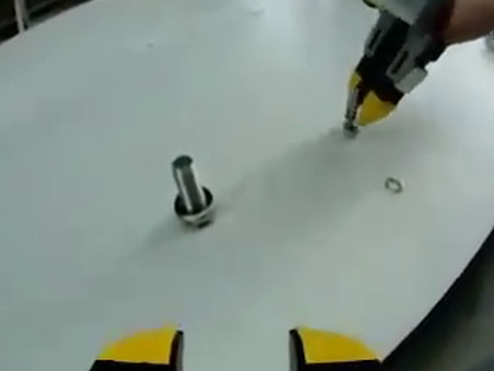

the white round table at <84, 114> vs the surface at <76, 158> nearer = surface at <76, 158>
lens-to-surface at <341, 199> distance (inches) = 12.0
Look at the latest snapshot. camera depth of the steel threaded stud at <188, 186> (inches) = 10.5
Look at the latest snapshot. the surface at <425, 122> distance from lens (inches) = 14.6
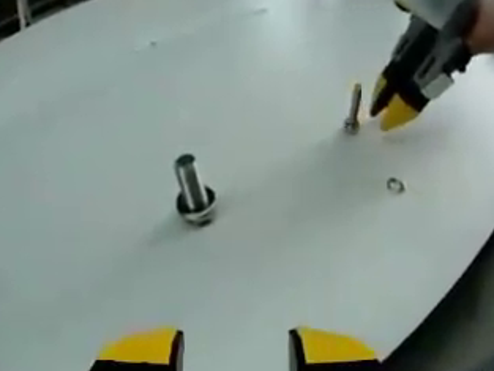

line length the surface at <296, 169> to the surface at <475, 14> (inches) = 9.3
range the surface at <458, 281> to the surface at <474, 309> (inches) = 1.2
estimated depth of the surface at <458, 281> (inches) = 9.4
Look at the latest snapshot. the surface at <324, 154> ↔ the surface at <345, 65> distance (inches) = 7.8
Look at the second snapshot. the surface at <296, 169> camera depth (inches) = 13.1
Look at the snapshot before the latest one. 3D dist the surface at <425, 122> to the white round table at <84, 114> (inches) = 18.2
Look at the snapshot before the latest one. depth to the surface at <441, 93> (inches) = 16.1
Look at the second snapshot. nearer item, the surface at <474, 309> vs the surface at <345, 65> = surface at <474, 309>
